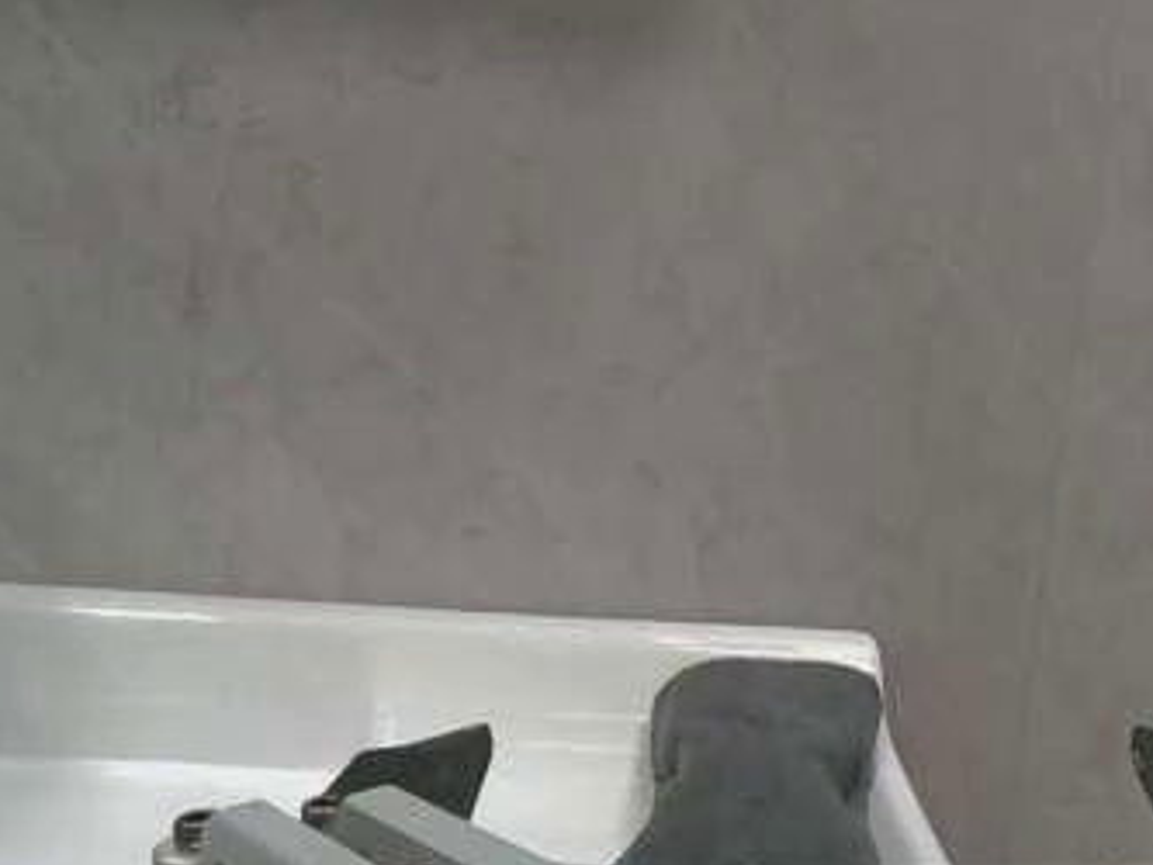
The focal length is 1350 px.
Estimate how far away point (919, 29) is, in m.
0.56
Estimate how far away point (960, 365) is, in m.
0.60
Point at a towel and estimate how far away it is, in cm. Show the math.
Position in the image: (760, 762)
Edge pixels: (649, 764), (874, 764)
Size in the image = 874 - 649 = 225 px
Actual size: about 8.6 cm
Depth = focal length * actual size / size in the image = 1350 * 8.6 / 225 = 51.6 cm
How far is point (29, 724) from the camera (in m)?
0.55
